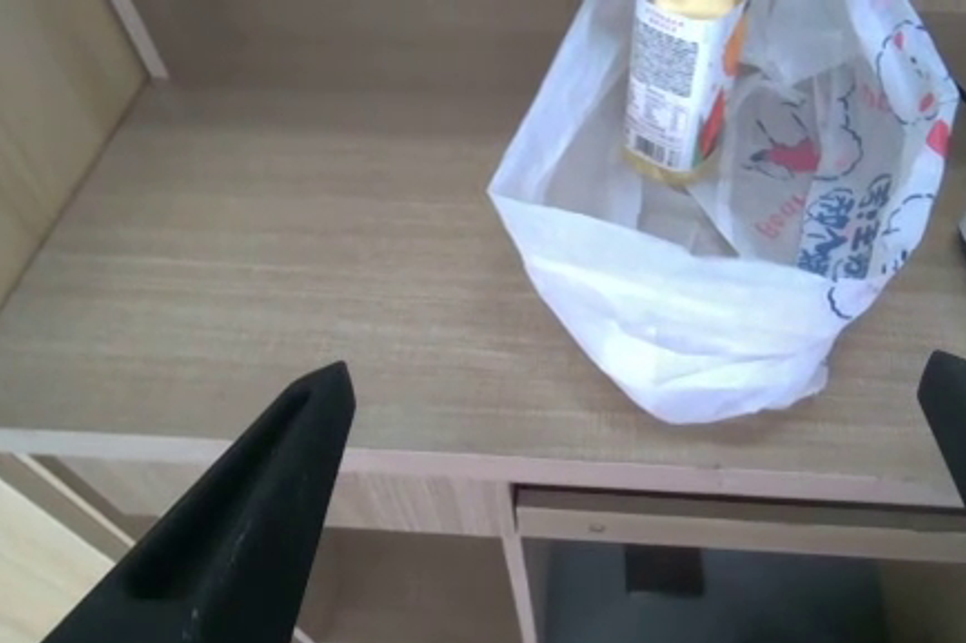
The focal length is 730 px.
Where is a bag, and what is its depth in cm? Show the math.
Pixel: (706, 281)
Opposite edges: (499, 211), (929, 211)
Size in the image = 929 - 499 = 430 px
Physical size ≈ 22.9 cm
Distance from the camera = focal length × physical size / size in the image = 730 × 22.9 / 430 = 38.9 cm
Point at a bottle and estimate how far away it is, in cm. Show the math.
Pixel: (682, 36)
Opposite edges: (630, 85), (725, 95)
Size in the image = √((725 - 630)² + (95 - 85)²) = 96 px
Physical size ≈ 6.1 cm
Distance from the camera = focal length × physical size / size in the image = 730 × 6.1 / 96 = 46.4 cm
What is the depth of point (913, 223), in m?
0.39
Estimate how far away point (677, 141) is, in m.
0.48
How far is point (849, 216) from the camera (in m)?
0.47
